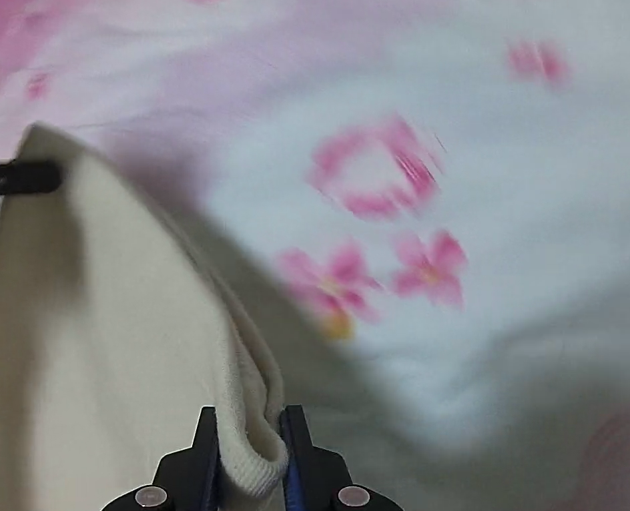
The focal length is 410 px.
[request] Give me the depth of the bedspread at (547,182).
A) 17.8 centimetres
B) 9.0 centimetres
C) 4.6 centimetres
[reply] A) 17.8 centimetres
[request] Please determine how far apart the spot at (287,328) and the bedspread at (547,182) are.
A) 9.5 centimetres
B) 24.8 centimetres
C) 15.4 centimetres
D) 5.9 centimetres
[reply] C) 15.4 centimetres
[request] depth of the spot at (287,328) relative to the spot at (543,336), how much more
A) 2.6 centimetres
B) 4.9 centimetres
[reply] B) 4.9 centimetres
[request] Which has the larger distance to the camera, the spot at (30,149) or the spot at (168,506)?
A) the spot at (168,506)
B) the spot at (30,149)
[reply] B) the spot at (30,149)
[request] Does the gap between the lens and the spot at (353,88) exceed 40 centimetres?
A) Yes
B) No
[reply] B) No
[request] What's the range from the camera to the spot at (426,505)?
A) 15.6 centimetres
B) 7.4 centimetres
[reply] A) 15.6 centimetres
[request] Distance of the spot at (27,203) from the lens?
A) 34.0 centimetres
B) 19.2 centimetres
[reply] B) 19.2 centimetres
